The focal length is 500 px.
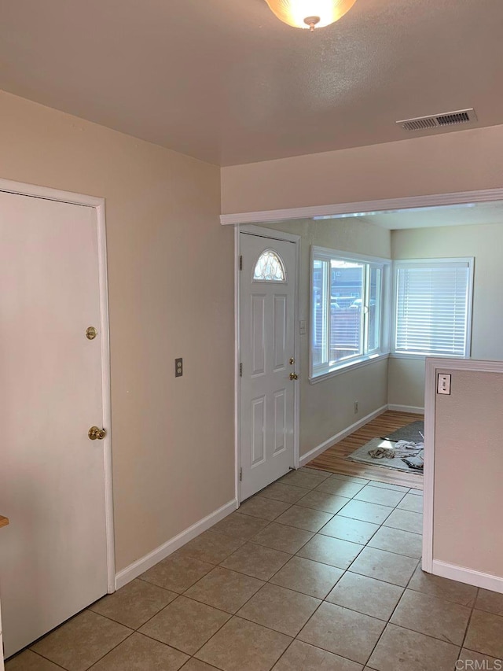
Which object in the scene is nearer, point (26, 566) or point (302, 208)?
point (26, 566)

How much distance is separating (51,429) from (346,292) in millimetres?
4006

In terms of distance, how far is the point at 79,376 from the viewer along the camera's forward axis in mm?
2467

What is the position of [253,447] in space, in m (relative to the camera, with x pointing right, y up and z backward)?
(0.02, -0.88, -3.92)

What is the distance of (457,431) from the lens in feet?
9.25

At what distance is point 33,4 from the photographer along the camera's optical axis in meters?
1.43

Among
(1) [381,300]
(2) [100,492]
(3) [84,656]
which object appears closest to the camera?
(3) [84,656]

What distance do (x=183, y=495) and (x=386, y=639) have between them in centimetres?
144

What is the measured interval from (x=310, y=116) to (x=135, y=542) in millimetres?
2458

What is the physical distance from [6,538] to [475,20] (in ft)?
8.58

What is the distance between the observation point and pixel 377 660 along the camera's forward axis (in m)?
2.18

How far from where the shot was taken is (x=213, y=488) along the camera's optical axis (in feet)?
11.5

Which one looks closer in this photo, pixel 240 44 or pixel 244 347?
pixel 240 44

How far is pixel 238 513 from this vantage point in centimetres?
367

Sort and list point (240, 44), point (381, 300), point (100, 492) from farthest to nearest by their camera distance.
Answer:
point (381, 300), point (100, 492), point (240, 44)

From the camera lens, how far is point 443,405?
2.86 metres

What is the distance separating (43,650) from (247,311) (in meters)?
2.40

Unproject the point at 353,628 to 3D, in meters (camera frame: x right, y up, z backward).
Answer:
(0.49, -1.40, -2.39)

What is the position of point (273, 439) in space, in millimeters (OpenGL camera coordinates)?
(187, -868, -4180)

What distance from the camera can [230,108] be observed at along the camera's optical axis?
7.42ft

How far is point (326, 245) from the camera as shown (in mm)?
4941

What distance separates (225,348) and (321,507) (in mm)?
1402

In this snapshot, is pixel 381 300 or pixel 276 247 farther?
pixel 381 300
